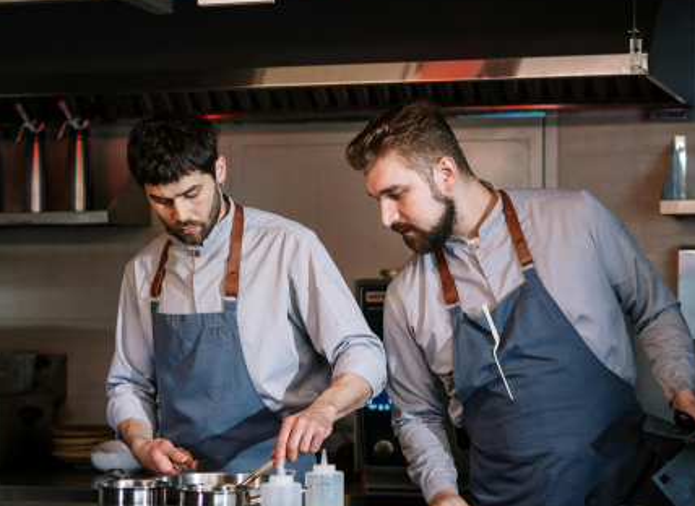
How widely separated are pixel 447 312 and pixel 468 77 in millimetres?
1002

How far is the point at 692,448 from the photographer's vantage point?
2135 millimetres

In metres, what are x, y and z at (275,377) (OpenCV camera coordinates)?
(-0.17, 0.30, 2.53)

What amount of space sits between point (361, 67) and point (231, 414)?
4.29 feet

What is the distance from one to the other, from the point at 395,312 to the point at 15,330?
8.76 feet

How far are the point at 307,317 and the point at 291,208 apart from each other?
1.88 meters

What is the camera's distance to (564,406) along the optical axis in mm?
2376

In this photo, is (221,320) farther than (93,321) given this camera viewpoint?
No

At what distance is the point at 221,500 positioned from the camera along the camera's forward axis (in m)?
1.89

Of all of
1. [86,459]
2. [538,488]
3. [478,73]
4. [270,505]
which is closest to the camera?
[270,505]

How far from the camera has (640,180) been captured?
3943 mm

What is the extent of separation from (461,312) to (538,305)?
0.60 feet

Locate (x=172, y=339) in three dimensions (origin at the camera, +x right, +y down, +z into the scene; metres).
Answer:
(-0.43, 0.21, 2.60)

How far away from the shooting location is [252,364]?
99.1 inches

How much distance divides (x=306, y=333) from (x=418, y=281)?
0.31 m

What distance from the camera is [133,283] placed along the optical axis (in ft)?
8.97

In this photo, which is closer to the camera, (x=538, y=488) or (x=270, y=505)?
(x=270, y=505)

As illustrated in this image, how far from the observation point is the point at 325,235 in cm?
432

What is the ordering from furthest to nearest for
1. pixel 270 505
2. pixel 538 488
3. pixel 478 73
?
pixel 478 73
pixel 538 488
pixel 270 505

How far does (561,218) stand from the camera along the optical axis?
2.50 m

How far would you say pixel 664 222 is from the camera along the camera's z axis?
12.8ft

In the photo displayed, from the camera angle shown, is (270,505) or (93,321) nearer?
(270,505)

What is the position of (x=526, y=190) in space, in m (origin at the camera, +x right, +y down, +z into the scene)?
(0.45, -0.16, 2.62)
